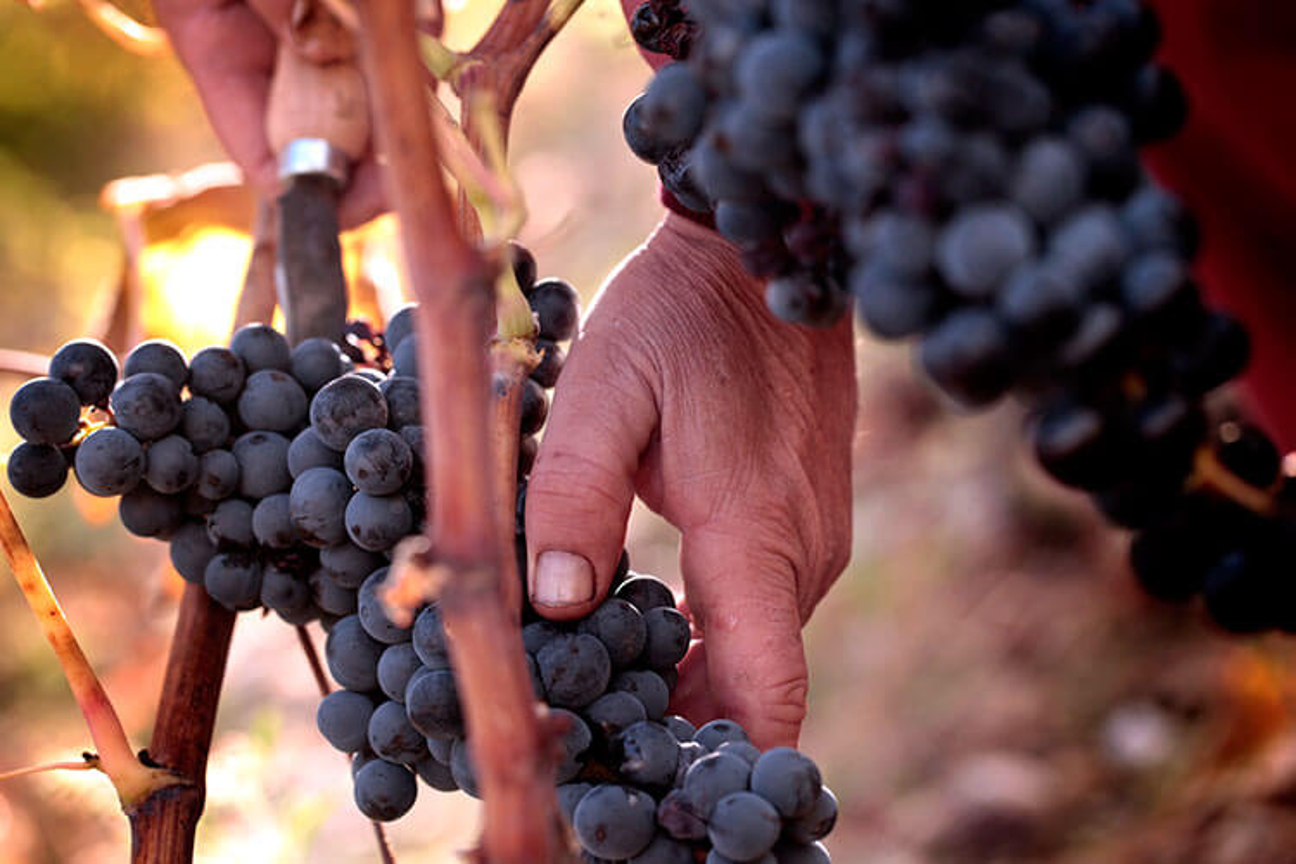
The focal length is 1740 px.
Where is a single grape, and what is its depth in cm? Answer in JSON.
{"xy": [320, 505], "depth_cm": 32.0}
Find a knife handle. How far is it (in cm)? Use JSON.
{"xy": [318, 92], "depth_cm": 40.3}
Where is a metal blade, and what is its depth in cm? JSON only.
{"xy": [311, 260], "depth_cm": 38.4}
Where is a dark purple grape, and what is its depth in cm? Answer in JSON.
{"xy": [353, 655], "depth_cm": 32.2}
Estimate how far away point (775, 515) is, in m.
0.376
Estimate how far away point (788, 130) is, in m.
0.257
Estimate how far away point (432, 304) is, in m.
0.237
